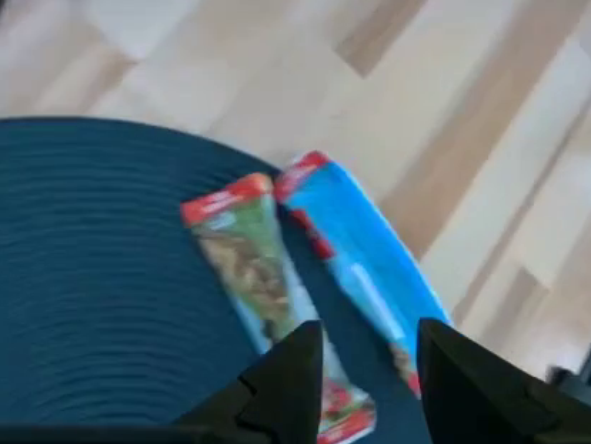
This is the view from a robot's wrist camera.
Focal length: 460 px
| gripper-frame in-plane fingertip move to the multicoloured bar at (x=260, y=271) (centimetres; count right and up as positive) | (-4, -2) |
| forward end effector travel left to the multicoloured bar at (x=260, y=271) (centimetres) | 10 |
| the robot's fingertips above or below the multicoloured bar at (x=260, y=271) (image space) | below |
